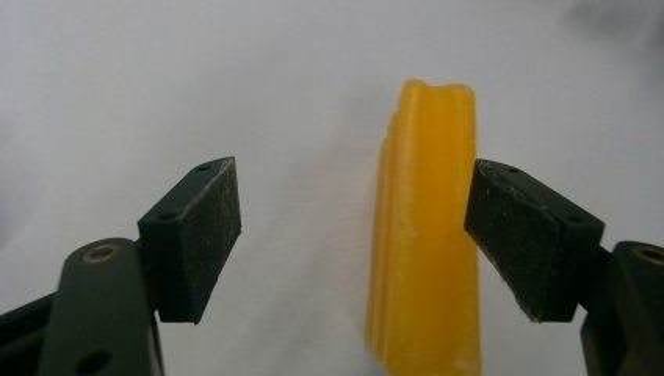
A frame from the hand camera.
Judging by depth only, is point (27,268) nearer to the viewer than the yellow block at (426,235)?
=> no
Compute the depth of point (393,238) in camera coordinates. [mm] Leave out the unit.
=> 118
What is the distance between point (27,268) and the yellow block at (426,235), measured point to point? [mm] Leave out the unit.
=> 206
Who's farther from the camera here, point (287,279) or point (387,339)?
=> point (287,279)
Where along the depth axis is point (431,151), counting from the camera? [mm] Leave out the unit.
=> 125
